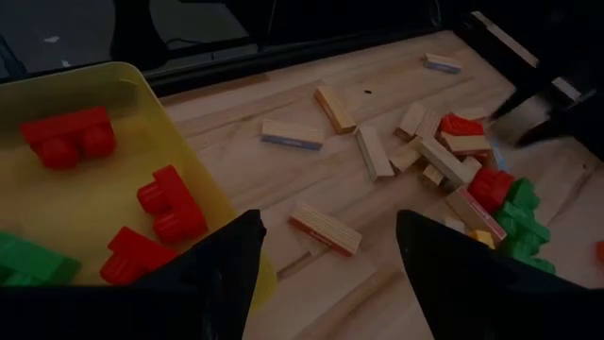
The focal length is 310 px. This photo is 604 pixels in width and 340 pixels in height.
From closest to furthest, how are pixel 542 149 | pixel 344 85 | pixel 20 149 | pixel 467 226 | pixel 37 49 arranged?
pixel 20 149 → pixel 467 226 → pixel 344 85 → pixel 542 149 → pixel 37 49

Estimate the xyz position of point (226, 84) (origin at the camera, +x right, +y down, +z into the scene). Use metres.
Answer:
(-0.100, -0.115, 0.396)

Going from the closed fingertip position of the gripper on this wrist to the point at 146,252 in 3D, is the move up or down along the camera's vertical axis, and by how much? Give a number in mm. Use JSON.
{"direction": "down", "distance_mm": 42}

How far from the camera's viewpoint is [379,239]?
0.337m

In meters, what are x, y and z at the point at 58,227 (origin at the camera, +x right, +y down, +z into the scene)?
(-0.205, 0.045, 0.253)

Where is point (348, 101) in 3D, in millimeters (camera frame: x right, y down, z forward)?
(65, -104, 445)

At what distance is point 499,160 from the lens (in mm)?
430

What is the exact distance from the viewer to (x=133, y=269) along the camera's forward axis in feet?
0.754

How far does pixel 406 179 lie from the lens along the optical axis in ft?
1.296

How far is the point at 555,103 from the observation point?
0.605 meters

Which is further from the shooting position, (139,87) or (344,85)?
(344,85)

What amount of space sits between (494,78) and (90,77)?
67.7 centimetres

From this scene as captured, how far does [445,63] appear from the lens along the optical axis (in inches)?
22.11

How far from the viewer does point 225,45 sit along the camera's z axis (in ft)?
5.704

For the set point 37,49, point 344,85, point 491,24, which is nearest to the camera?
point 344,85

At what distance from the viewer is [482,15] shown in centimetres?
76.2

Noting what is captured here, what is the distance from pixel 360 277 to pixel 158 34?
1.606 meters

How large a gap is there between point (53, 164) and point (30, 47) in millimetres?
1593

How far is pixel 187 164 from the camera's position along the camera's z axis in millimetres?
275

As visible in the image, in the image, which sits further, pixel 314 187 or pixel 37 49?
pixel 37 49

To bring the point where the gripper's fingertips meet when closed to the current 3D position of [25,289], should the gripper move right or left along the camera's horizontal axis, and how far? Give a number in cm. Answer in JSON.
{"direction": "left", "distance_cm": 4.2}

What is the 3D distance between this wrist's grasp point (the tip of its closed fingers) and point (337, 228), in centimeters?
20.7

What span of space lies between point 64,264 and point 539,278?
0.278m

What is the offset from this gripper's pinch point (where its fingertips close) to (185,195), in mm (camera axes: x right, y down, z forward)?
(-112, 0, 152)

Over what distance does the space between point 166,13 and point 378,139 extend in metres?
1.834

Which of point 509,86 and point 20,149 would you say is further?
point 509,86

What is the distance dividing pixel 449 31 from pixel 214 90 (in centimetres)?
55.7
